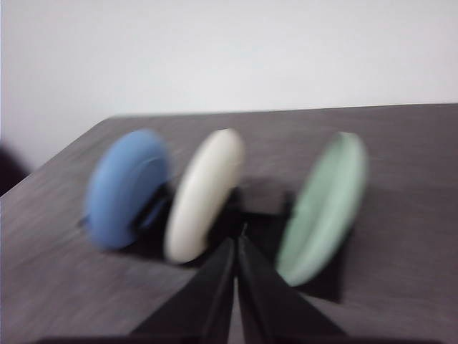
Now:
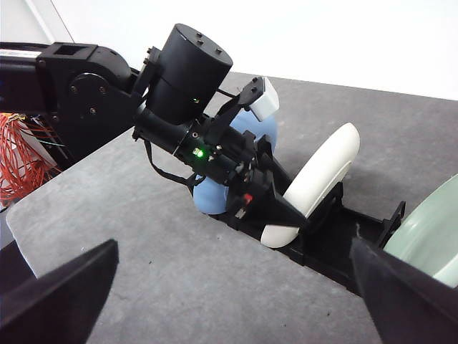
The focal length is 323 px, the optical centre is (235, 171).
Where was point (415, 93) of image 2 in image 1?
[287, 107]
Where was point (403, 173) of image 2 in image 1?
[289, 172]
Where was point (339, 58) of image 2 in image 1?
[219, 87]
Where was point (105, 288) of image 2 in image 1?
on the gripper
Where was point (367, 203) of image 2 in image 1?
[264, 204]
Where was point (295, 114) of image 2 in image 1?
[189, 141]
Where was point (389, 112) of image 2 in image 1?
[269, 126]
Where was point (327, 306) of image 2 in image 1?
hidden
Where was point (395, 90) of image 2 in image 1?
[271, 108]
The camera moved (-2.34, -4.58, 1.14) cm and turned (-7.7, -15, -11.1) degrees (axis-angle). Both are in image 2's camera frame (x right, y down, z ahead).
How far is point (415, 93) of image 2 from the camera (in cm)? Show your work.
Match in image 1: (287, 107)
Lens distortion: small
Without the rotation = (287, 107) rotated by (7.7, 15, 11.1) degrees = (401, 74)
Disparity in y = 74 − 93 = -19 px
Pixels from centre = 74 − 171 = -97 px
Depth = (focal length × move down − pixels from centre × move ahead) ÷ disparity = (323 × (-4.58) − (-97) × 1.14) ÷ (-19) = (-1479.34 − (-110.58)) ÷ (-19) = -1368.76 ÷ (-19) = 72.0 cm
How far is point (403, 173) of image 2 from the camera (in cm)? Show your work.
Match in image 1: (289, 172)
Lens distortion: small
Without the rotation = (289, 172) rotated by (7.7, 15, 11.1) degrees = (385, 147)
Disparity in y = 147 − 173 = -26 px
Pixels from centre = 147 − 171 = -24 px
Depth = (focal length × move down − pixels from centre × move ahead) ÷ disparity = (323 × (-4.58) − (-24) × 1.14) ÷ (-26) = (-1479.34 − (-27.36)) ÷ (-26) = -1451.98 ÷ (-26) = 55.8 cm
